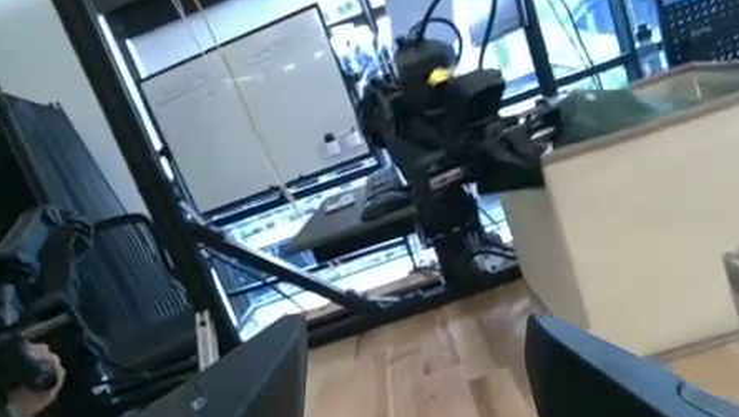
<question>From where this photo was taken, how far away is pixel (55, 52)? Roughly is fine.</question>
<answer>295 centimeters</answer>
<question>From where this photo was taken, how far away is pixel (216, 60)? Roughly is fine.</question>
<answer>349 centimeters</answer>
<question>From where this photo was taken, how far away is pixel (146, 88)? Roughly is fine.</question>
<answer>359 centimeters</answer>
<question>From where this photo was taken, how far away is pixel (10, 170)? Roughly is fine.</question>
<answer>250 centimeters</answer>
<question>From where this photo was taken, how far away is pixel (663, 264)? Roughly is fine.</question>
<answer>45 centimeters</answer>
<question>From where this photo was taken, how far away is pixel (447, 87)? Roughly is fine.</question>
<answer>58 centimeters</answer>
